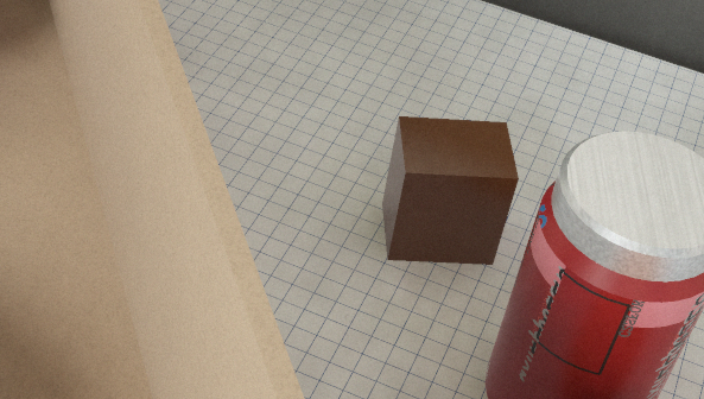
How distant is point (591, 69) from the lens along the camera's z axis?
24.16 inches

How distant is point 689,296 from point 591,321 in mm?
32

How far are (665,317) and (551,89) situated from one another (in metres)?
0.244

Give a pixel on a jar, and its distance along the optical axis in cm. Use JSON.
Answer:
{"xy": [610, 277], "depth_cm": 36.7}

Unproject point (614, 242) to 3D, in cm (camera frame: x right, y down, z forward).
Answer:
(8.1, 1.3, 35.7)

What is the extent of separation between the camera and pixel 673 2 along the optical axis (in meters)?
0.675

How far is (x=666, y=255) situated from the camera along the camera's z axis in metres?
0.355

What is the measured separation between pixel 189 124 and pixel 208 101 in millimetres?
271

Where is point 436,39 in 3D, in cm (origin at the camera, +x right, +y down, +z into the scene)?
(4.5, -8.5, 61.6)

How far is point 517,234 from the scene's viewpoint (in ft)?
1.703

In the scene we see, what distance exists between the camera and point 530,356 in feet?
1.335

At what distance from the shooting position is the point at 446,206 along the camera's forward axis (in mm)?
477

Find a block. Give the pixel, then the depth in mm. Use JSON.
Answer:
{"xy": [448, 190], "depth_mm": 471}

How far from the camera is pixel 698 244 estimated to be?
35.8cm

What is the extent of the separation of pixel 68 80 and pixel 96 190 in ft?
0.253

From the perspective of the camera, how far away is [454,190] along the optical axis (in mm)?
471
